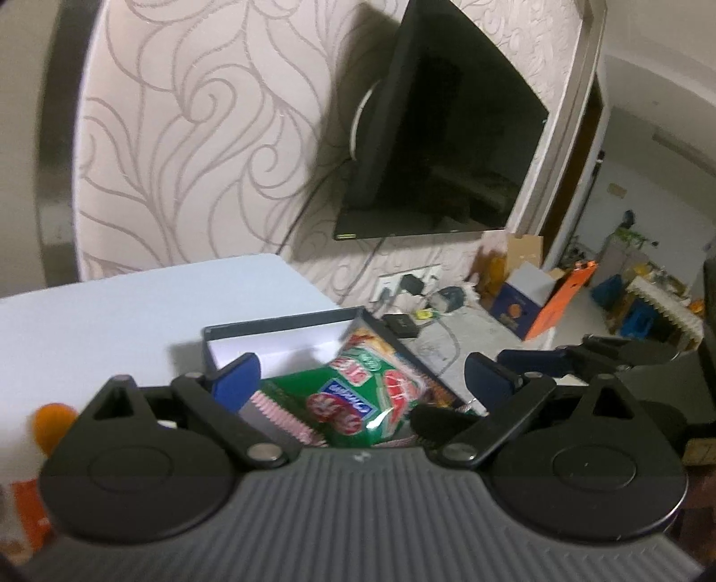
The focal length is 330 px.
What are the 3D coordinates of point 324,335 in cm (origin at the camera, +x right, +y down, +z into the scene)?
(-4.0, 6.0, 33.4)

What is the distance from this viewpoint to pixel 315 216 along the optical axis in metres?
0.674

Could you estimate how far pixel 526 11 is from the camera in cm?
78.5

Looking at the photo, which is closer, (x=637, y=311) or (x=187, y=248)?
(x=187, y=248)

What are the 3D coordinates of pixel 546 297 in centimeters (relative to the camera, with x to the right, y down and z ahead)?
(71.6, 8.0, 117.0)

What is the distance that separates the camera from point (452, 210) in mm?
884

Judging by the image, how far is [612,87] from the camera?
241.4cm

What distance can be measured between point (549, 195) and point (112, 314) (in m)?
1.979

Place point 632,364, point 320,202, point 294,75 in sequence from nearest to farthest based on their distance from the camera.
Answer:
point 632,364
point 294,75
point 320,202

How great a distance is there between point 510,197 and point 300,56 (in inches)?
38.56

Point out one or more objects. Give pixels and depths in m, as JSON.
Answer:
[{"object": "table", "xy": [112, 314], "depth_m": 0.269}]

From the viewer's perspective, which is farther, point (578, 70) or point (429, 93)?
point (578, 70)

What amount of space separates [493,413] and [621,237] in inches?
200.81

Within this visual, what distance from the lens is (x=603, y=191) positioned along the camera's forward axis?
3789 mm

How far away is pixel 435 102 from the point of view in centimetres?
60.8

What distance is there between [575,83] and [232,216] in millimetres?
1852

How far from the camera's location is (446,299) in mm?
1264

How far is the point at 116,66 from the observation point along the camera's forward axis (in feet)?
0.900
